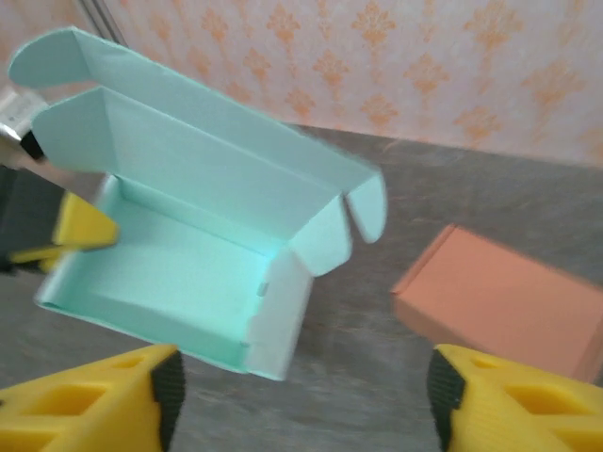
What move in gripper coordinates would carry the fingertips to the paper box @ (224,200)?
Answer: 5.9 cm left, then 3.0 cm down, then 17.9 cm forward
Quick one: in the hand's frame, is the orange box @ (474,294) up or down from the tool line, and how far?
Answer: 12.3 cm down
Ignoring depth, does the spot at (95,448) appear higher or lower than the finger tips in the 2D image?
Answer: lower
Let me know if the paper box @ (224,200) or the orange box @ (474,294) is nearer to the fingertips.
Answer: the paper box
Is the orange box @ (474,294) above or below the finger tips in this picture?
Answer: above
